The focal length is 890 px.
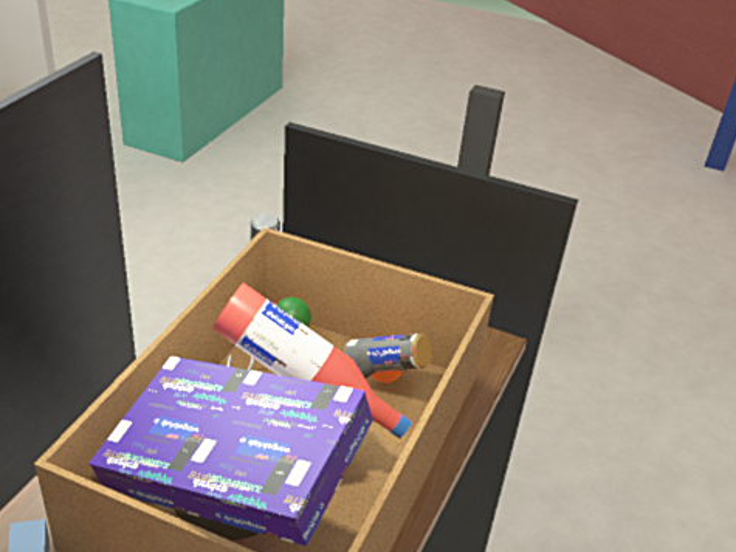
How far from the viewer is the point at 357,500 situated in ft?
4.113

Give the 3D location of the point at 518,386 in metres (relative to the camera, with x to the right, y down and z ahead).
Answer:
(0.296, 0.220, 1.781)

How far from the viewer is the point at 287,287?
154.2 centimetres

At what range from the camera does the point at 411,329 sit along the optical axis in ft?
4.867

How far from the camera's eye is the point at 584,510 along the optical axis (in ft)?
8.035

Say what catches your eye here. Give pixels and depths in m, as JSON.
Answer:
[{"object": "can", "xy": [391, 352], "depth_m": 1.346}, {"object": "bottle", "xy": [296, 351], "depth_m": 1.185}, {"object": "box", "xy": [236, 447], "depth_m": 1.026}]

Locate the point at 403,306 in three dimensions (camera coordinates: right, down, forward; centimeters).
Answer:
(5.8, 5.0, 146.4)

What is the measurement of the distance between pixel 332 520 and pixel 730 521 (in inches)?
64.87

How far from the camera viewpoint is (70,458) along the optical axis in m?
1.099

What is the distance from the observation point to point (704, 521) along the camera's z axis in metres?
2.456

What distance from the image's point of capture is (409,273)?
1.425m

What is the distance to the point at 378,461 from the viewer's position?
4.322ft
